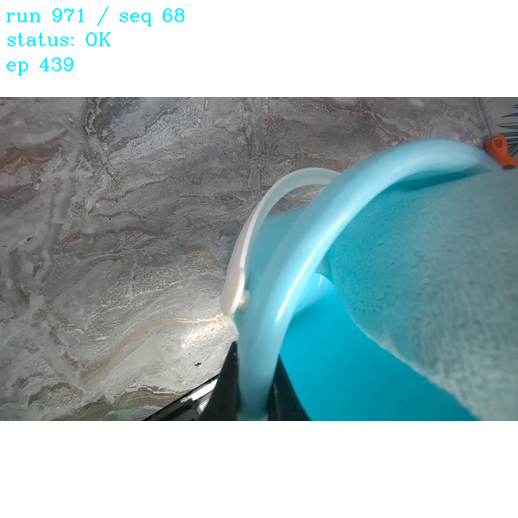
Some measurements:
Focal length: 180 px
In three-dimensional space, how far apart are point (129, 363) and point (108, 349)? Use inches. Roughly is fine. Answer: 1
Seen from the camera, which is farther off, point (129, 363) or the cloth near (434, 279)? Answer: point (129, 363)
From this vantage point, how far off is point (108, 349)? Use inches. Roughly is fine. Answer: 9
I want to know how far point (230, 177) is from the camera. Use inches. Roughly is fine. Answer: 9
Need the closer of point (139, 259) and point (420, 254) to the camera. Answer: point (420, 254)
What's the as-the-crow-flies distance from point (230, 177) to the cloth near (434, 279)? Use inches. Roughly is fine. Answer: 9
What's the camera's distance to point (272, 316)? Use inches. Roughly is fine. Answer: 3
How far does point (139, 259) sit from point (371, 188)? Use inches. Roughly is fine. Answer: 9
